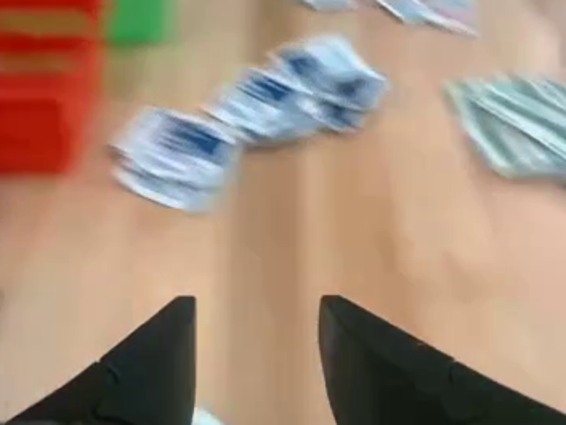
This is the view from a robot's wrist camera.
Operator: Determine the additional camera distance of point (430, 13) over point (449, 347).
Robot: 20.6 centimeters.
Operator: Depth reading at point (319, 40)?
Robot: 37.9 centimeters.
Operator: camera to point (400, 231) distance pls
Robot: 26.1 centimeters.
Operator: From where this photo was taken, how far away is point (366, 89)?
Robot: 33.8 centimeters.
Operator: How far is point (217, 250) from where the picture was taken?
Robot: 24.3 centimeters.
